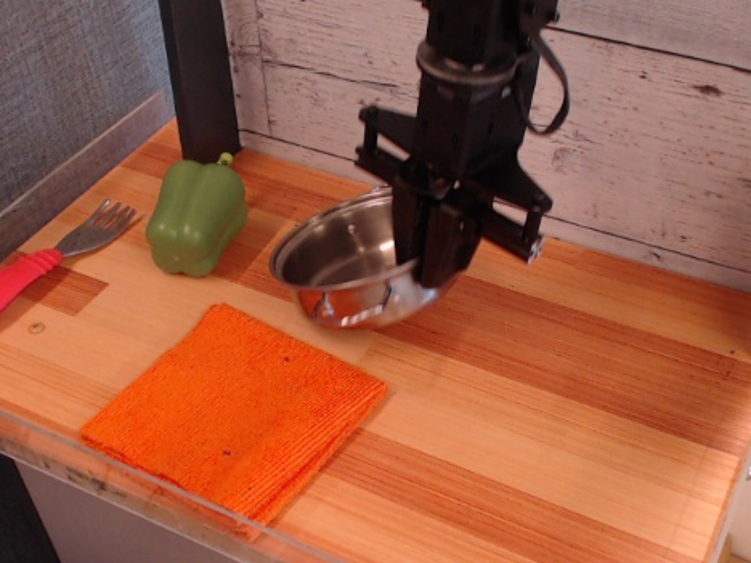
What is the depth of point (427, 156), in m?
0.416
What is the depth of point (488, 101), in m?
0.394
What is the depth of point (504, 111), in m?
0.408
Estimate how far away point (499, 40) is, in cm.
37.5
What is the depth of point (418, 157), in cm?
41.9
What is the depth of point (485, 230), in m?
0.423
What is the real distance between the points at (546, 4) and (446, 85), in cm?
5.0
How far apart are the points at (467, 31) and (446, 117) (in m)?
0.038
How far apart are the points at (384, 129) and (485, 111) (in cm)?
5.3
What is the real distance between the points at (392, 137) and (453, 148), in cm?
3.6
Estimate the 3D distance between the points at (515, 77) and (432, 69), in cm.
4.1
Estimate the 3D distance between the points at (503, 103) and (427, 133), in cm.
3.3
